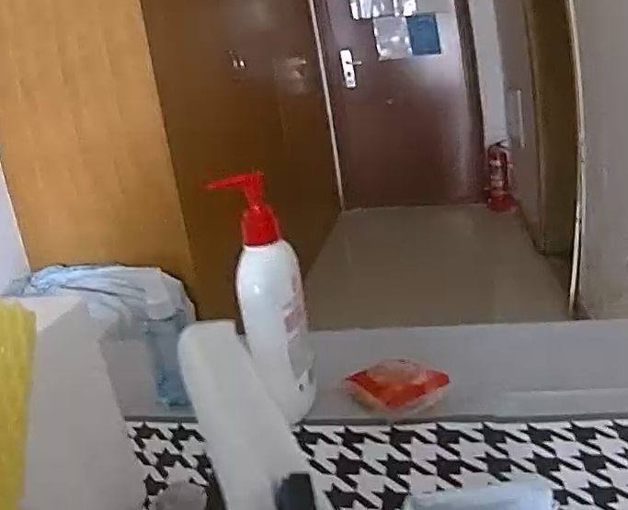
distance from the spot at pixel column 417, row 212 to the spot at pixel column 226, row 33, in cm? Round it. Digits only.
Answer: 211
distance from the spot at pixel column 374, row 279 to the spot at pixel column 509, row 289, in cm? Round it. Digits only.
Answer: 65
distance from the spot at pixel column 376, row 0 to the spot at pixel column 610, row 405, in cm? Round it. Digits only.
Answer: 362
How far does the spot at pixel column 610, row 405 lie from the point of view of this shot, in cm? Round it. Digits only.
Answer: 40
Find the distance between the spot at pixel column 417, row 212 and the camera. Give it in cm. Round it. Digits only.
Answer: 375
